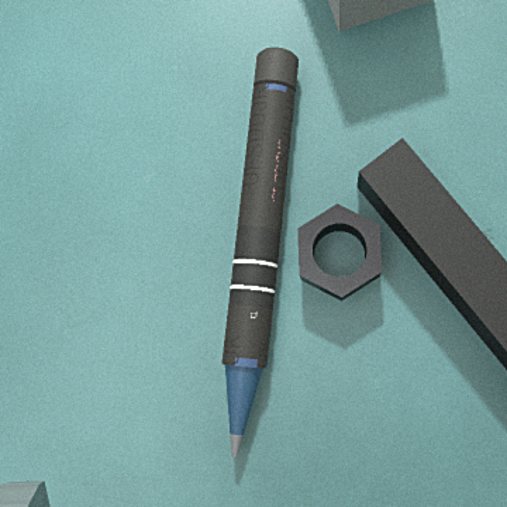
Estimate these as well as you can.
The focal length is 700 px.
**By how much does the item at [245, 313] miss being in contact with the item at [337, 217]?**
approximately 0.4cm

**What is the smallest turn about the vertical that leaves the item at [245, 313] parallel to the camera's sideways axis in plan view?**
approximately 84 degrees

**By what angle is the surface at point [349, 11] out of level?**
approximately 90 degrees

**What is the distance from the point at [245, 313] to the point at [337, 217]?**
approximately 3.1cm

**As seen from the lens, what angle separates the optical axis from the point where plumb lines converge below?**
approximately 11 degrees

